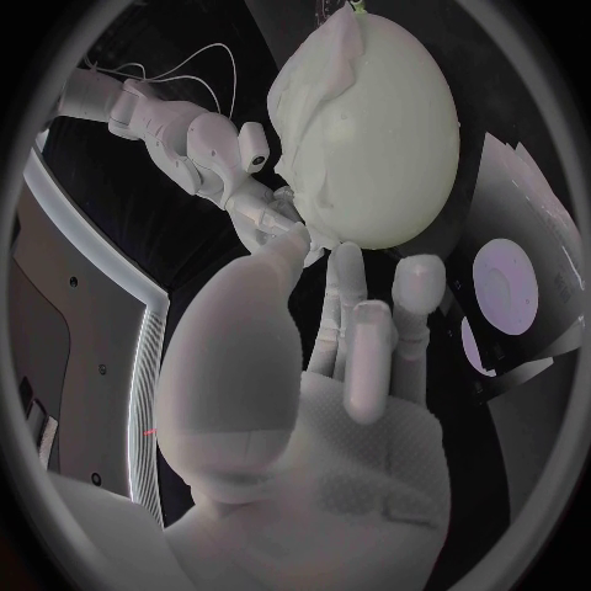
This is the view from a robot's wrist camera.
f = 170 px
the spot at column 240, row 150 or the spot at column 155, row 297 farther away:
spot at column 155, row 297
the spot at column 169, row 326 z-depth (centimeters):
139.4
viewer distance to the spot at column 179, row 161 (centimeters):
18.7
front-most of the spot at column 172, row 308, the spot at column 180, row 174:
spot at column 180, row 174
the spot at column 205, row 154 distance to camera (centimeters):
19.9
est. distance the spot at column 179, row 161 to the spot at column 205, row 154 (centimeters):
4.2
